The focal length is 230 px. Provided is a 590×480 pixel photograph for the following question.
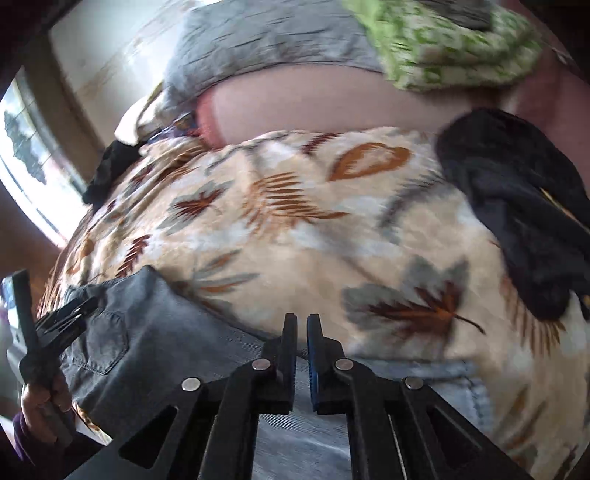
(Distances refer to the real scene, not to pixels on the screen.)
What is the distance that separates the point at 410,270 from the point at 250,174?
1.011ft

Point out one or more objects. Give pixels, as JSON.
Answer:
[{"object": "back pocket", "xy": [103, 343]}]

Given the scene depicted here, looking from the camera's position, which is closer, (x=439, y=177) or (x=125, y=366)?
(x=125, y=366)

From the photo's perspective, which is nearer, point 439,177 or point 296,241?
point 296,241

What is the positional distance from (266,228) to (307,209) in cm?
6.1

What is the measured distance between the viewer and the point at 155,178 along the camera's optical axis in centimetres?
47.6

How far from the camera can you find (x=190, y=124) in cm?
52.6

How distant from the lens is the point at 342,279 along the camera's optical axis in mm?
230

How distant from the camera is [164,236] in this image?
0.347 metres

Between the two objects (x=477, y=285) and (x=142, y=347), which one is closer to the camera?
(x=477, y=285)

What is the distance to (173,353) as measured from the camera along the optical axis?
21.1cm

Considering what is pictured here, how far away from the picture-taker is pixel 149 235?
1.185 feet

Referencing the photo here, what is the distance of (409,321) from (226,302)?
199mm

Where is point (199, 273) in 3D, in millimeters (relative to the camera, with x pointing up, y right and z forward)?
(-18, -135, 285)

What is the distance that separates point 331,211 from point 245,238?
12.1 cm

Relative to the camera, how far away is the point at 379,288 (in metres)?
0.219

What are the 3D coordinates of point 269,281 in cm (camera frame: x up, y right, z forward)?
(-2.4, -3.3, 25.2)

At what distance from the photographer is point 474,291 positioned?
7.37 inches
